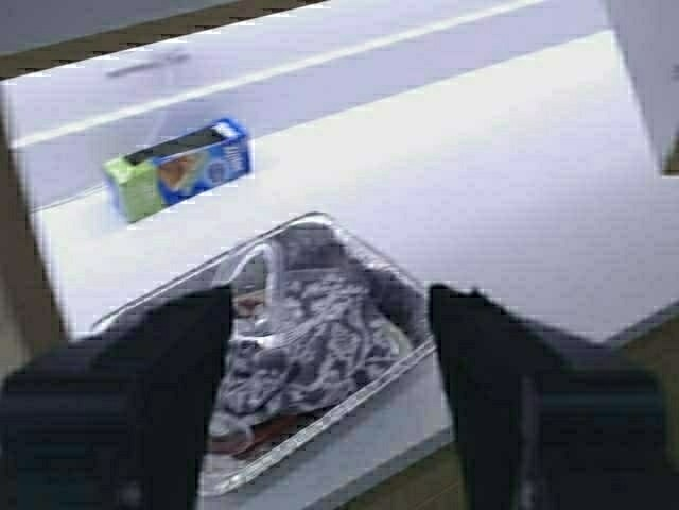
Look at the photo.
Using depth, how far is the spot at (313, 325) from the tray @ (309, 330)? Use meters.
Roughly 0.008 m in a straight line.

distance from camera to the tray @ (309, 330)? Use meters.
0.659 m.

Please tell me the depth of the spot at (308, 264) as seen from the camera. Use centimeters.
Its depth is about 74.4 cm.

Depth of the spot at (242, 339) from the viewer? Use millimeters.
About 661 mm from the camera.

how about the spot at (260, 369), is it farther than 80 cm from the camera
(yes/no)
No

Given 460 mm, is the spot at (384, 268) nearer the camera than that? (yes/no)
No

